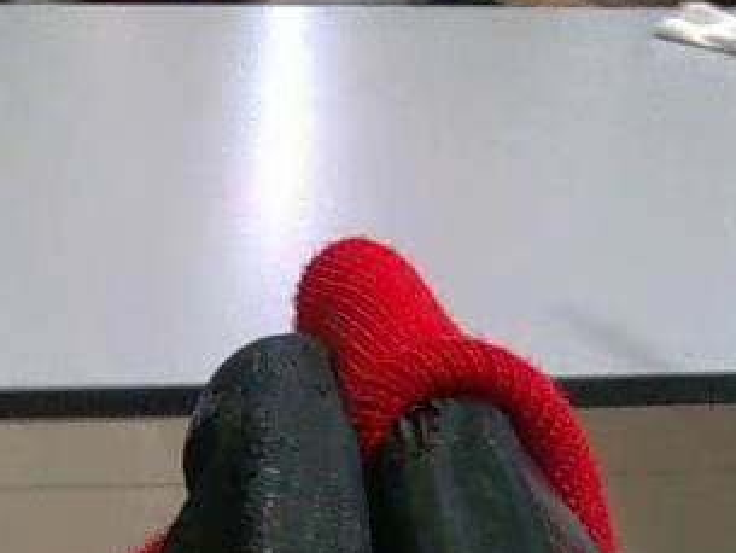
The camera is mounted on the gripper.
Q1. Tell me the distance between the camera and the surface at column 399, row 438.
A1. 7.4 cm.

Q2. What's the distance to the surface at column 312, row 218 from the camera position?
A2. 49.3 cm.

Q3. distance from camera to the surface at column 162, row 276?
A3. 42.6 cm.

